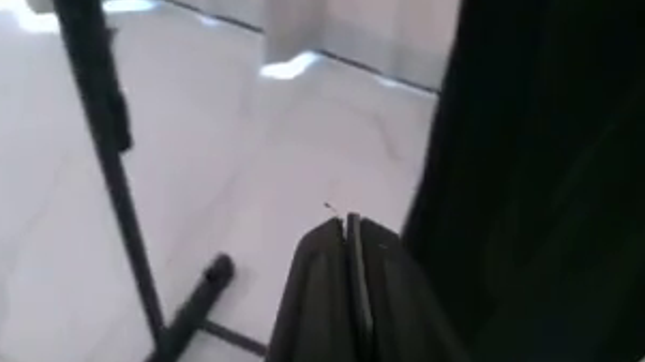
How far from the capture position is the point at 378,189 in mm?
1329

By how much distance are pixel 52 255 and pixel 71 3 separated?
0.685 meters

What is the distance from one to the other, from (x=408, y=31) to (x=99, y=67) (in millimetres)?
908

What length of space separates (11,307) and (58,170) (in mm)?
302

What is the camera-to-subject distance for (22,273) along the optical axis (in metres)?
1.152

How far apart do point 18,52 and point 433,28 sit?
882 mm

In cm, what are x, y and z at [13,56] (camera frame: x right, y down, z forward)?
(-66.3, -26.6, 149.7)

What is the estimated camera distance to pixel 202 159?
1.353 m

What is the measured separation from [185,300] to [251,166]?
0.342 m

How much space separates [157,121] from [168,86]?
0.103 meters

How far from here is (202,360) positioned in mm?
1068

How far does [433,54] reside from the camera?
1462mm

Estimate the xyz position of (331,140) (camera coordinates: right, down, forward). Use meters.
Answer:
(0.017, -0.079, 1.407)

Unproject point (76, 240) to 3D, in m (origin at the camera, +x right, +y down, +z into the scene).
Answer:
(-0.434, 0.106, 1.203)

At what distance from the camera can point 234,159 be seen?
1.360 m

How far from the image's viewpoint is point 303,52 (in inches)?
61.10

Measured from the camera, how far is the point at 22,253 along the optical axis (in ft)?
3.866

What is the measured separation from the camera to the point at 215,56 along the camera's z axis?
1549mm
